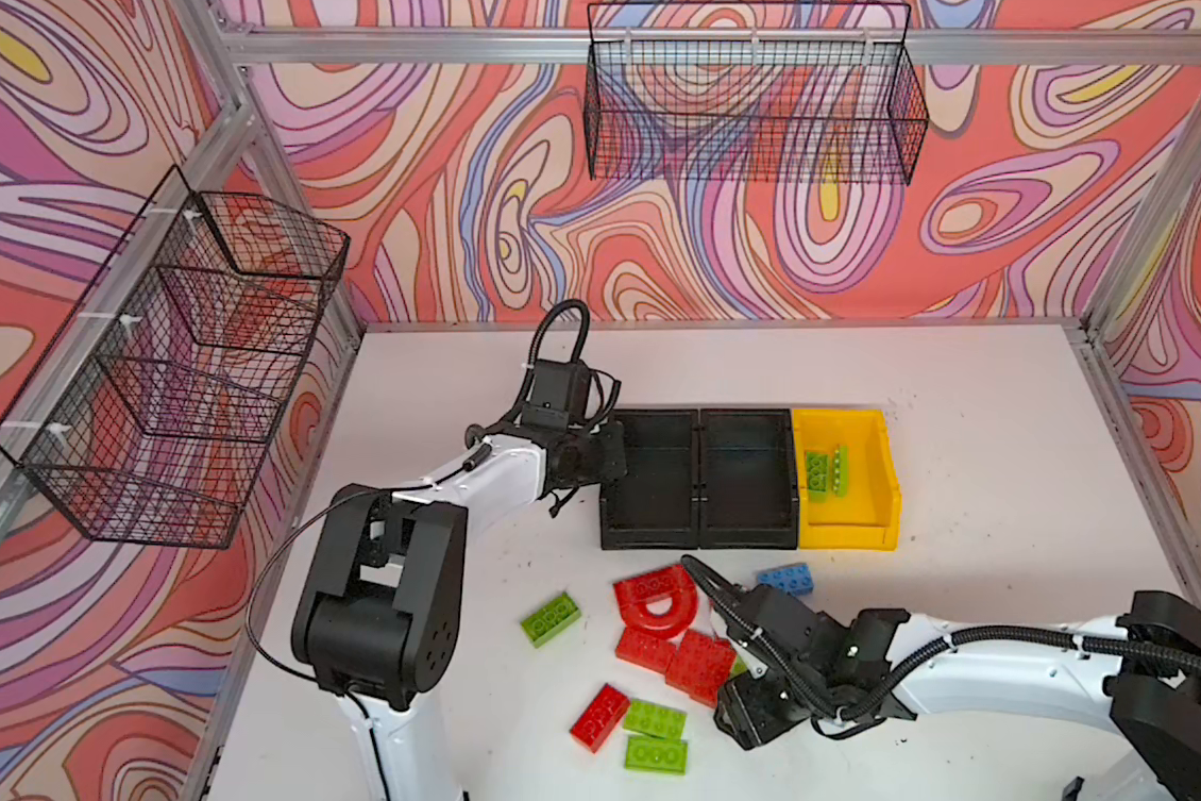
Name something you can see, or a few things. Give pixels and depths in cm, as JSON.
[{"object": "red lego", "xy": [608, 705], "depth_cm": 83.7}]
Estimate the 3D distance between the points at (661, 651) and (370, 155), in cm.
75.0
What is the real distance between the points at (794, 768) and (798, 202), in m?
0.74
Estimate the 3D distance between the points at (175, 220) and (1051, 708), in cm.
90.5
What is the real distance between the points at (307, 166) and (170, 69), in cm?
20.6
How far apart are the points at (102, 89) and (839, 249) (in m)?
0.91
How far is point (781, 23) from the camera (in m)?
0.94
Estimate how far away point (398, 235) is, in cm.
114.2
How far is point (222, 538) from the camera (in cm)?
69.0
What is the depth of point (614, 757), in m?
0.82
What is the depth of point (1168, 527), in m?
1.05
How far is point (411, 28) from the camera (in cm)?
92.4
